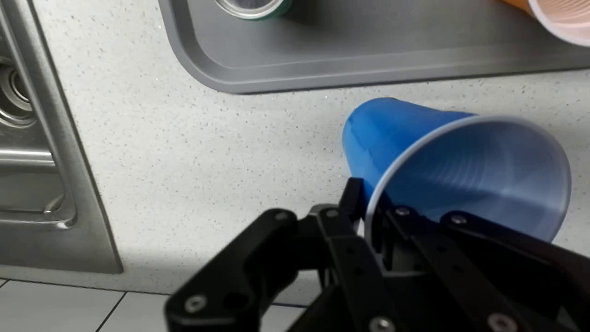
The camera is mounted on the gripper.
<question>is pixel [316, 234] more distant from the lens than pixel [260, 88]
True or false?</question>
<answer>False</answer>
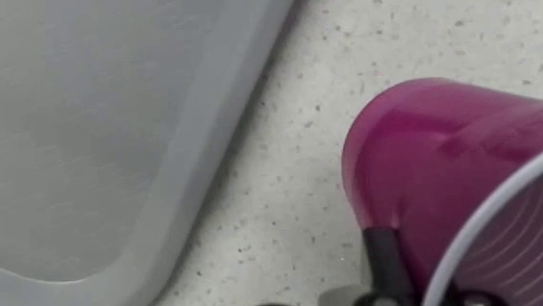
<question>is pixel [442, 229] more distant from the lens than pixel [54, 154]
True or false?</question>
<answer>False</answer>
